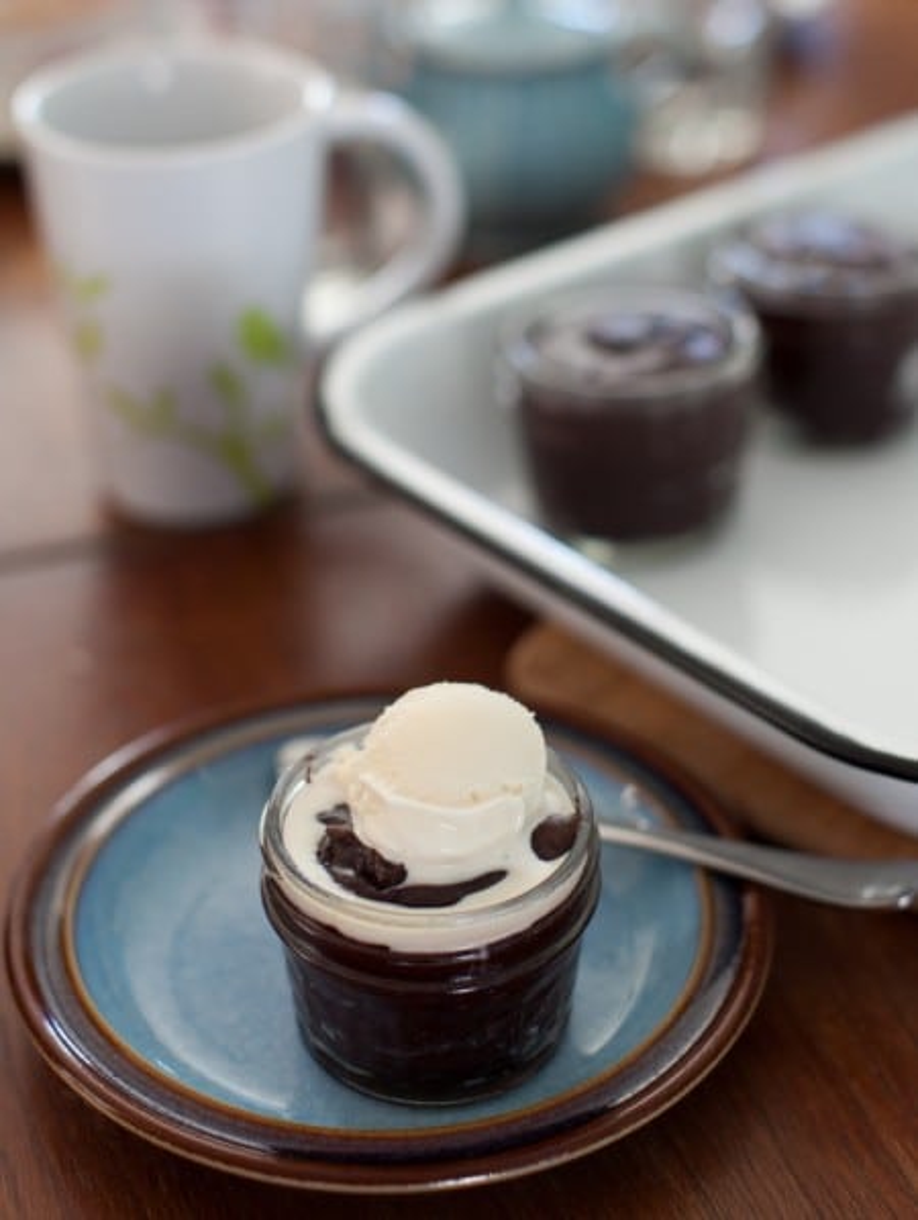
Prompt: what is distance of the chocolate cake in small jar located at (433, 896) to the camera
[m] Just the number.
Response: 0.531

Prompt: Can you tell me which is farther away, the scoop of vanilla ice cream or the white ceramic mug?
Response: white ceramic mug

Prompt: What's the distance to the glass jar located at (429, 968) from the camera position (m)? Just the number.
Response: 0.527

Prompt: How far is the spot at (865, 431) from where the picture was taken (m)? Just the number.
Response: 0.826

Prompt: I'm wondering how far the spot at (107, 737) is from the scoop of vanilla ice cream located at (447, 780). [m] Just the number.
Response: 0.179

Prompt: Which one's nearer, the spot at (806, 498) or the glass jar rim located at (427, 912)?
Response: glass jar rim located at (427, 912)

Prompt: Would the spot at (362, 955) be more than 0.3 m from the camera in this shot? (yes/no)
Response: Yes

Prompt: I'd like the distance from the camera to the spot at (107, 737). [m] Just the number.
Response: 0.696

